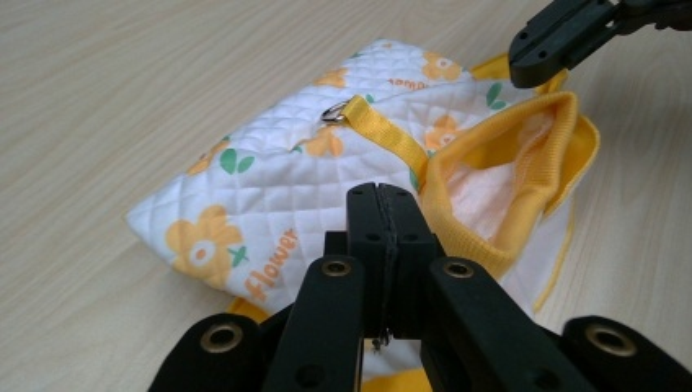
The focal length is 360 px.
The depth of the cloth near <270, 172> is 0.15 m.
From the lens, the spot at <178, 93> is about 0.23 m away.
The spot at <408, 87> lies at roughly 0.20 m from the camera.
Between the spot at <576, 74> and the spot at <97, 240>, the one that lies farther from the camera is the spot at <576, 74>.
The z-distance from the camera to the spot at <423, 271> is 0.08 m.
The Euclidean distance from the cloth near <270, 172> to the spot at <423, 271> measures 0.09 m.
Seen from the camera, the spot at <77, 358> lies at a depth of 0.14 m.
The spot at <141, 206> sits 0.15 m from the camera.
